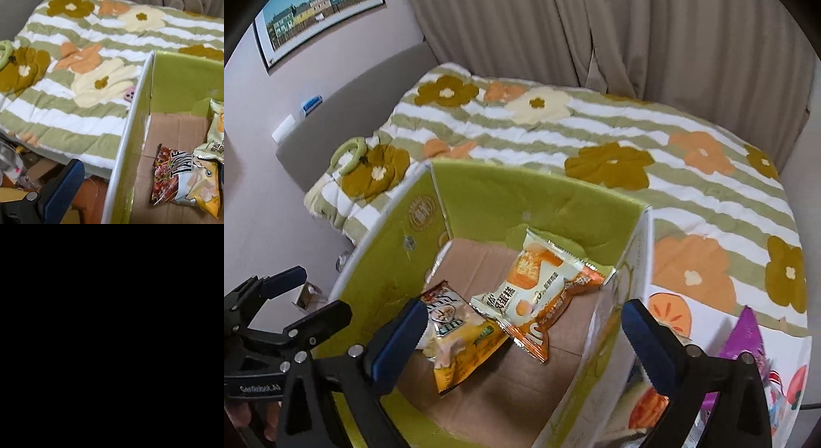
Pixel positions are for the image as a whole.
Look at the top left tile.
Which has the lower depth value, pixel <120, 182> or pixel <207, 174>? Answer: Pixel <120, 182>
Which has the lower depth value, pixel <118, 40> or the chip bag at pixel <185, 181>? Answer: The chip bag at pixel <185, 181>
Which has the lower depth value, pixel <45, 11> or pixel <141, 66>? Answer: Pixel <141, 66>
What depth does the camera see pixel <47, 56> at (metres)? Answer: 0.707 m
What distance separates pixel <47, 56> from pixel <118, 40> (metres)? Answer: 0.357 m
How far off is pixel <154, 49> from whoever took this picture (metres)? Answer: 0.727 m
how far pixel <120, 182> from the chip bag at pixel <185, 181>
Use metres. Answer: 0.093 m
